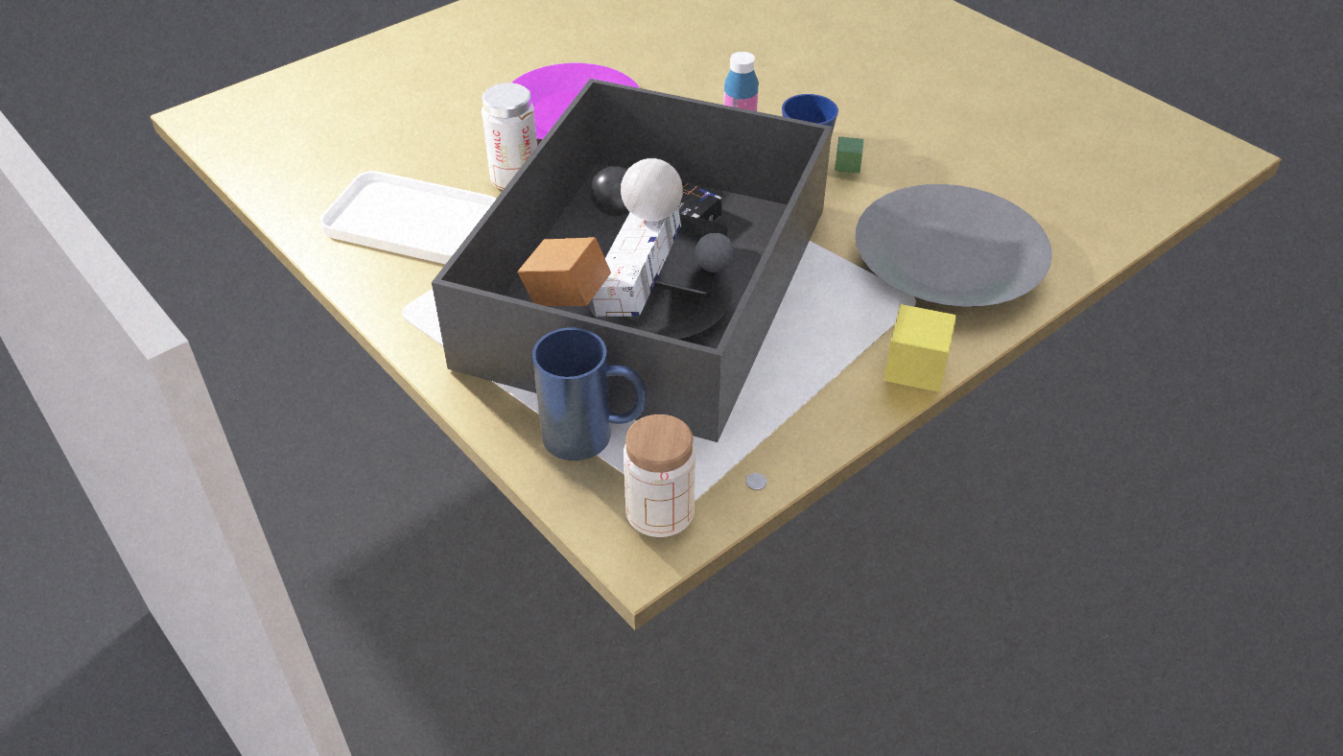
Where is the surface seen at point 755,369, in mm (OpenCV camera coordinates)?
(88, -9, 1263)

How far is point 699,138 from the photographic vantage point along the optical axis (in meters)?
1.438

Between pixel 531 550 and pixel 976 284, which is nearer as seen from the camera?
pixel 976 284

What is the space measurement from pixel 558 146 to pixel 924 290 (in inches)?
17.63

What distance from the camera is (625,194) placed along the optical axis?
1.278 metres

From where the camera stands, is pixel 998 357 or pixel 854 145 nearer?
pixel 998 357

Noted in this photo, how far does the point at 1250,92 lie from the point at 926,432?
1667 mm

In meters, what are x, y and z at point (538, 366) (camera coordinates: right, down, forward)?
(-0.122, -0.010, 1.105)

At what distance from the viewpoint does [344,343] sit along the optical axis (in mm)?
2611

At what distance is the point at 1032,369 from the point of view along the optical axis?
100.54 inches

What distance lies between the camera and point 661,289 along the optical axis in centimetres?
134.3

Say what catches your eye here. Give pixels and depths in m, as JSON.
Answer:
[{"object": "coin", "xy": [756, 482], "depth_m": 1.156}, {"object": "block", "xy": [919, 347], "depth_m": 1.209}]

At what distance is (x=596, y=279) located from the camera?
119.8 cm

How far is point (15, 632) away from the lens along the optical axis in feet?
6.877

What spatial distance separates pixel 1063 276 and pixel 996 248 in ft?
0.273

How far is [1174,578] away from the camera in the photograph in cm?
217.5

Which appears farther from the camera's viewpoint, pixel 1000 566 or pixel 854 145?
pixel 1000 566

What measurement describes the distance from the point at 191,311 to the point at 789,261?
182.0 centimetres
